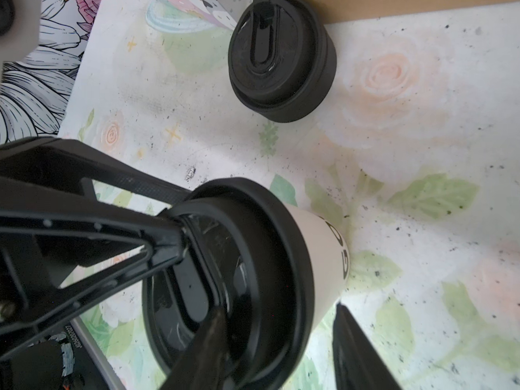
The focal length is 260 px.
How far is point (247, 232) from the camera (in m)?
0.106
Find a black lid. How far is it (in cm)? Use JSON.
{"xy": [283, 52], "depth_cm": 19.4}
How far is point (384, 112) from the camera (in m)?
0.199
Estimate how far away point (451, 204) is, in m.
0.170
